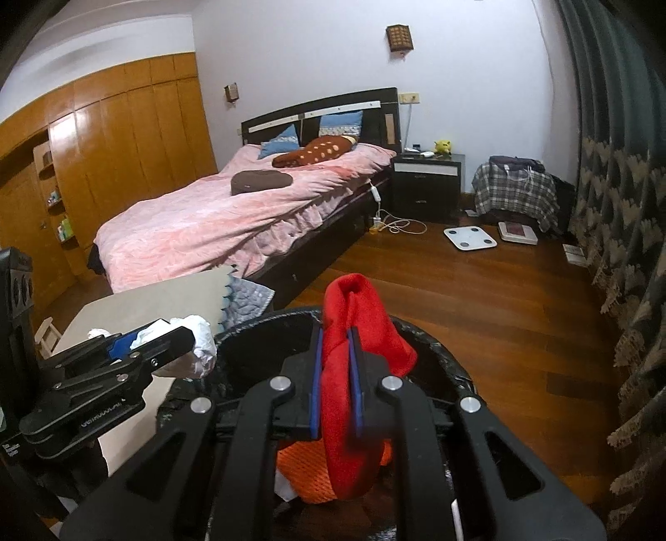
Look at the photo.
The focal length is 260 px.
* **the red cloth scrap at <336, 388> depth from viewpoint (mm):** 95
* **the spot at <209, 93> depth from viewpoint (mm):** 2608
* **the spot at <306, 485> depth from viewpoint (mm):** 215
